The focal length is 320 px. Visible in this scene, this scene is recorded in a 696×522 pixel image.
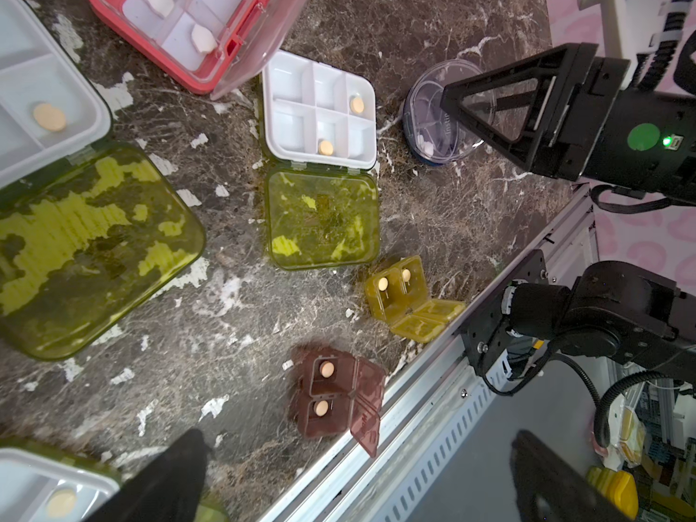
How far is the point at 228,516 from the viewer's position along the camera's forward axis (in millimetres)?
209

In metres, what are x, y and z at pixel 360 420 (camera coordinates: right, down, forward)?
(0.010, 0.110, 0.231)

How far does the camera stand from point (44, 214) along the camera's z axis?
0.529 feet

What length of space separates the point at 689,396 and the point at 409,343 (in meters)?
1.189

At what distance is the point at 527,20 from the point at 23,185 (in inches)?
21.64

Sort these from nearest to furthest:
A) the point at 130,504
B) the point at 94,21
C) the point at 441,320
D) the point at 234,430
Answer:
1. the point at 130,504
2. the point at 94,21
3. the point at 234,430
4. the point at 441,320

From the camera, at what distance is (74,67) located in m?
0.157

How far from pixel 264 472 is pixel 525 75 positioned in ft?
1.008

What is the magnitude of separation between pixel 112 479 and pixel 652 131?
1.187 ft

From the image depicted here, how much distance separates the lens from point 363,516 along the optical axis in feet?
0.923

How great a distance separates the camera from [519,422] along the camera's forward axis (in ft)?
1.434

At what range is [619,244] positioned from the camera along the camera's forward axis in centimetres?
57.4

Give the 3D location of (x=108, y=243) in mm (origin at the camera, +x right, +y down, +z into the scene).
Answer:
(-130, -9, 176)

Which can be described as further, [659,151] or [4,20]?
[659,151]

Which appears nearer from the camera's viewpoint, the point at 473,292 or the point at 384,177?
the point at 384,177

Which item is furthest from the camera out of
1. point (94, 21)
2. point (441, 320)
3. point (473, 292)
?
point (473, 292)

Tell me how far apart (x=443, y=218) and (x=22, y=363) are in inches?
12.98

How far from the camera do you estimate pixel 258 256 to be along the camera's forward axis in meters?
0.224

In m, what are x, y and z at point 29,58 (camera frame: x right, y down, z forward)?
(-0.141, -0.085, 0.146)

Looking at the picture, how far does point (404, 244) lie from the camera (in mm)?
304

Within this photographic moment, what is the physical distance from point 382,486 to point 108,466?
8.80 inches

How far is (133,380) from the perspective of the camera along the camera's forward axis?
0.604 feet

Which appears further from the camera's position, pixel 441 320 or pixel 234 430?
pixel 441 320
